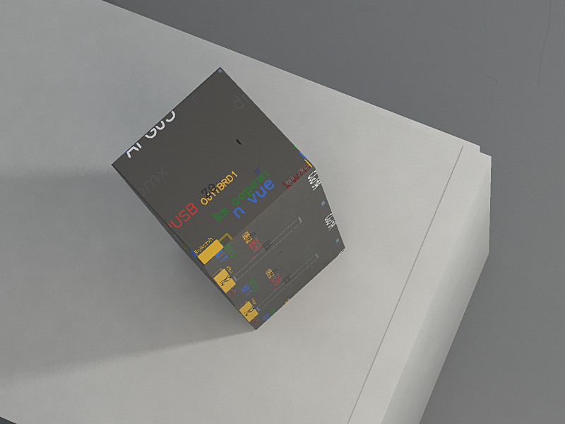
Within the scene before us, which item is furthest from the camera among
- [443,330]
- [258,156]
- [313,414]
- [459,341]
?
[459,341]

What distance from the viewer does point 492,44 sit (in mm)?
1468

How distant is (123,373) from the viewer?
112.5cm

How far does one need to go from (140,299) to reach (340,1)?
0.434m

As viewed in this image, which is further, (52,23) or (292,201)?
(52,23)

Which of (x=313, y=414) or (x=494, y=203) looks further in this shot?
(x=494, y=203)

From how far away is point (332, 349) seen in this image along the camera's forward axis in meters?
1.115

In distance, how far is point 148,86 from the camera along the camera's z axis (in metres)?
1.159

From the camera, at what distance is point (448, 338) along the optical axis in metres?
1.372

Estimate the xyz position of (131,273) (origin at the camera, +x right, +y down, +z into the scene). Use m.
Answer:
(-0.089, 0.037, 1.137)

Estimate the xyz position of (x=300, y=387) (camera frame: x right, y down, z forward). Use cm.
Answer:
(1.0, 10.2, 111.3)

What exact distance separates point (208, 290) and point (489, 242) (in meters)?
0.328

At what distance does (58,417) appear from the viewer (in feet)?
3.687

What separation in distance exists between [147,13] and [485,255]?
32.9 centimetres

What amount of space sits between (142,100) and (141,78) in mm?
14

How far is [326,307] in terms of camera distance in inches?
44.12

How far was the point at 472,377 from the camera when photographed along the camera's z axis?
1419 mm
